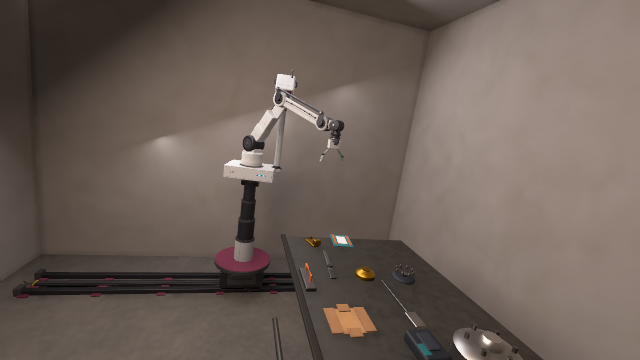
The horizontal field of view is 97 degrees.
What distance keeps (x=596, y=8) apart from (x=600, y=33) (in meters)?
0.152

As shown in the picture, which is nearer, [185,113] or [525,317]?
[525,317]

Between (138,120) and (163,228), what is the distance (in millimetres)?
1036

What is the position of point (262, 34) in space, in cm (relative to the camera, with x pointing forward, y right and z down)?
(262.4, -52.7, -133.2)

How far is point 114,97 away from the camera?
2.461 meters

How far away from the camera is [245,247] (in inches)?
95.75

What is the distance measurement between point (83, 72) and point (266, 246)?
2237mm

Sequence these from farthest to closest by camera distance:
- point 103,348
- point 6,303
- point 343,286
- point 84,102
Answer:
point 84,102
point 6,303
point 103,348
point 343,286

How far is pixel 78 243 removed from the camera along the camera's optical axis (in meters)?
2.647

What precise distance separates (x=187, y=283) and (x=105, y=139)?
145.0 cm

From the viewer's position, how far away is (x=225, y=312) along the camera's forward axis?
2192mm

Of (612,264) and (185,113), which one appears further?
(185,113)

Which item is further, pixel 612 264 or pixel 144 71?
pixel 144 71

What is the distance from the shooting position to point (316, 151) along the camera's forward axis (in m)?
2.990

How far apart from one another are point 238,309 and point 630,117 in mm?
2644

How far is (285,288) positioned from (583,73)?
8.330 ft

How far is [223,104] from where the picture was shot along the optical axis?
105.41 inches

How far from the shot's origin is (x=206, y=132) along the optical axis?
269.6cm

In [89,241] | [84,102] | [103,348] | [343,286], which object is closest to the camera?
[343,286]

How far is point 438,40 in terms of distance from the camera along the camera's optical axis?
2.848m

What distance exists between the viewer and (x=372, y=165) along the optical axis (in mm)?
3176

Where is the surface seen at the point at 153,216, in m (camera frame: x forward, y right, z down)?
(2.750, -1.598, 0.350)

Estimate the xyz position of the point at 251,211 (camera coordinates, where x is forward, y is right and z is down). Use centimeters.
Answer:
(240.4, -57.5, 26.4)
